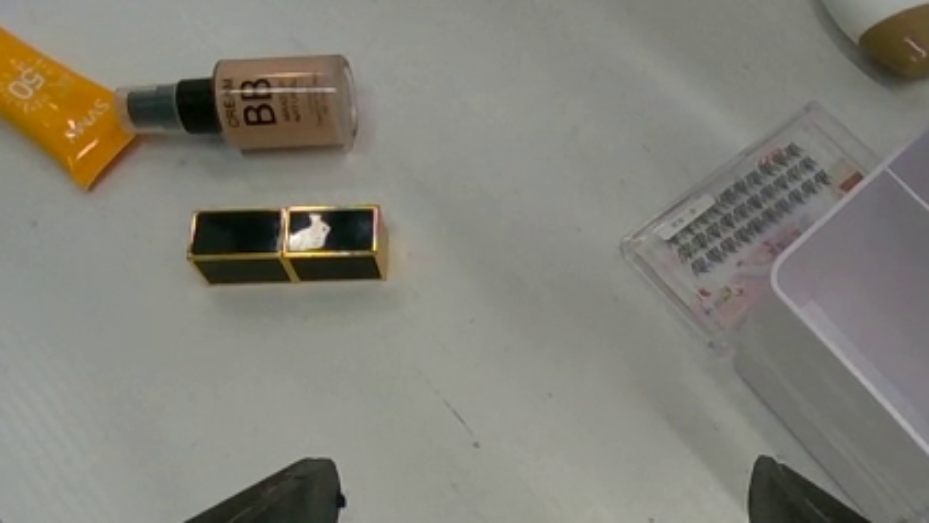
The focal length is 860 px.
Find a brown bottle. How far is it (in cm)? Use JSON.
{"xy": [266, 102], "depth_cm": 35.0}
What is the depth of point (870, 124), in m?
0.396
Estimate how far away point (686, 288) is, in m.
0.362
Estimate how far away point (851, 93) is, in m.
0.402
